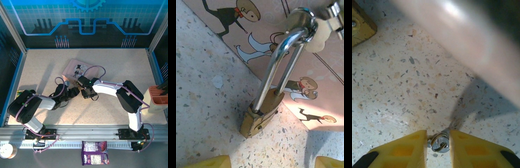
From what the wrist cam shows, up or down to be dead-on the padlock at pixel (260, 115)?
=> Up in the wrist-cam view.
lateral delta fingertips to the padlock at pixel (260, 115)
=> Maybe 7 mm left.
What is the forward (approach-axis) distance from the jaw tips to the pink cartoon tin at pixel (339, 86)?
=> 29 mm from the fingertips.
